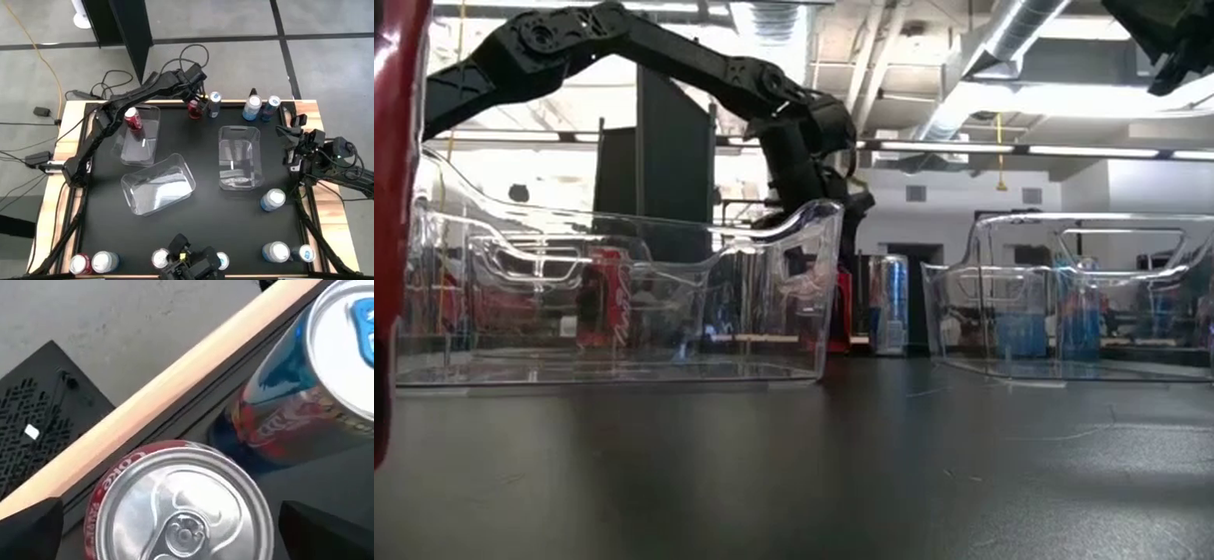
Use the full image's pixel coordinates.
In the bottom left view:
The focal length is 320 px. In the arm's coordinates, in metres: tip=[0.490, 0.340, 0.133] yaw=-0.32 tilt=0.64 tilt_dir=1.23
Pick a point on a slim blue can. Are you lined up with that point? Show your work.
Slim blue can: at (370, 359)
Going straight down, the gripper lands at: (174, 515)
Offset right in the image ≈ 0.059 m
Offset up in the image ≈ 0.045 m
Image right, in the arm's axes = (cos(yaw), sin(yaw)) = (cos(-0.32), sin(-0.32)) = (0.949, -0.315)
Image up, in the arm's axes = (-sin(yaw), cos(yaw)) = (0.315, 0.949)
Move = offset right × image right + offset up × image up = 0.059 × (0.949, -0.315) + 0.045 × (0.315, 0.949) = (0.070, 0.024) m
Goal = tip + move = (0.490, 0.340) + (0.070, 0.024) = (0.560, 0.364) m
Length of the move = √(0.070² + 0.024²) = 0.074 m
Lined up (within 0.02 m)? 0.074 ≥ 0.02, so no
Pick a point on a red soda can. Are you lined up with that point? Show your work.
Red soda can: at (177, 538)
Going straight down, the gripper lands at: (174, 515)
Offset right in the image ≈ 0.000 m
Offset up in the image ≈ -0.007 m
Image right, in the arm's axes = (cos(yaw), sin(yaw)) = (cos(-0.32), sin(-0.32)) = (0.949, -0.315)
Image up, in the arm's axes = (-sin(yaw), cos(yaw)) = (0.315, 0.949)
Move = offset right × image right + offset up × image up = 0.000 × (0.949, -0.315) + (-0.007) × (0.315, 0.949) = (-0.002, -0.007) m
Goal = tip + move = (0.490, 0.340) + (-0.002, -0.007) = (0.488, 0.333) m
Length of the move = √((-0.002)² + (-0.007)²) = 0.007 m
Lined up (within 0.02 m)? 0.007 < 0.02, so yes
